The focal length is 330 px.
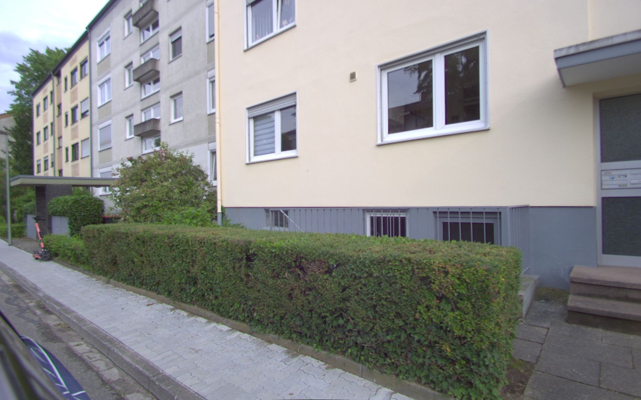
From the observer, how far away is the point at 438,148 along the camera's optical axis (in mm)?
5144

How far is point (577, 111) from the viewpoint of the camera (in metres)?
4.07

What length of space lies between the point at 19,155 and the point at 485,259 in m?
48.9

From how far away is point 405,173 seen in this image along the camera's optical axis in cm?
549

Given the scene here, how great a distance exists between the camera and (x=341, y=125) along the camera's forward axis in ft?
20.9

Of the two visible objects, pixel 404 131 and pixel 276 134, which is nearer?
pixel 404 131

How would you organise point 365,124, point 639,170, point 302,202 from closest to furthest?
point 639,170
point 365,124
point 302,202

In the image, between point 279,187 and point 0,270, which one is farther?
point 0,270

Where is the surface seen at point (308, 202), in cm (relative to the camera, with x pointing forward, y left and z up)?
(689, 14, -7)

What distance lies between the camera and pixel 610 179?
405 cm

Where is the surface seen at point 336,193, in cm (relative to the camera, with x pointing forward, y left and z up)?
(643, -40, 11)

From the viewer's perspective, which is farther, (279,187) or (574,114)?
(279,187)

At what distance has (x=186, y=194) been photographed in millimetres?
9150

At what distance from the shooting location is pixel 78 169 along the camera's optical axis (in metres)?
24.4

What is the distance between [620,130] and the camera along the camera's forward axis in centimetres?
394

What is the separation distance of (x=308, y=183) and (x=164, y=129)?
11293 millimetres

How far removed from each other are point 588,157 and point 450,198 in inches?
66.1

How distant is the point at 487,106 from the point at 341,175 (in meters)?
2.67

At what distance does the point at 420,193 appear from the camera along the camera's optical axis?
5339 millimetres

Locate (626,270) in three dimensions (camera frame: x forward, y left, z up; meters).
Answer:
(3.80, -3.55, -0.80)

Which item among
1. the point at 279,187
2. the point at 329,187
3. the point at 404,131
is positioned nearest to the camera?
the point at 404,131

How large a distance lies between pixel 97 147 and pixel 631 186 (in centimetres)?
2539

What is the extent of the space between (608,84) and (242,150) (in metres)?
6.89
